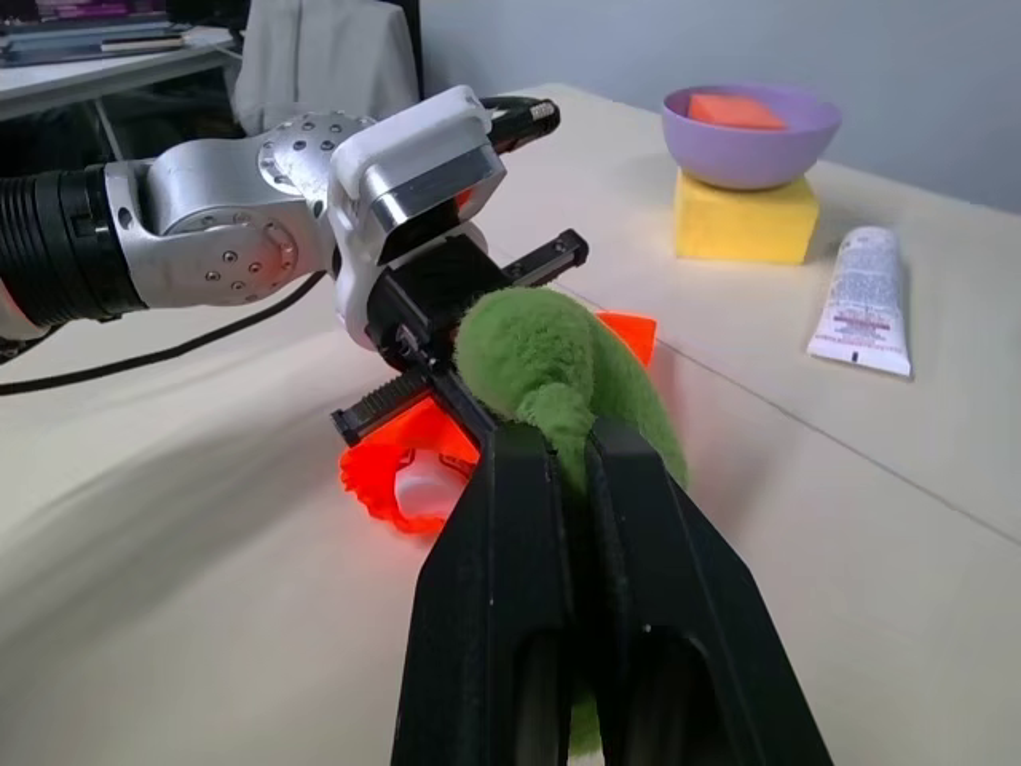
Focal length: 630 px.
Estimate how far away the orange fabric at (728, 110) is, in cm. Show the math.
Actual span ≈ 6.7 cm
Edges: (690, 106), (775, 115)
Span in pixels = sqrt((775 - 690)^2 + (115 - 106)^2) = 85 px
Depth = focal length * actual span / span in pixels = 630 * 6.7 / 85 = 49.7 cm
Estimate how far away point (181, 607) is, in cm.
27.0
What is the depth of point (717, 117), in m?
0.501
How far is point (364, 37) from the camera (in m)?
1.206
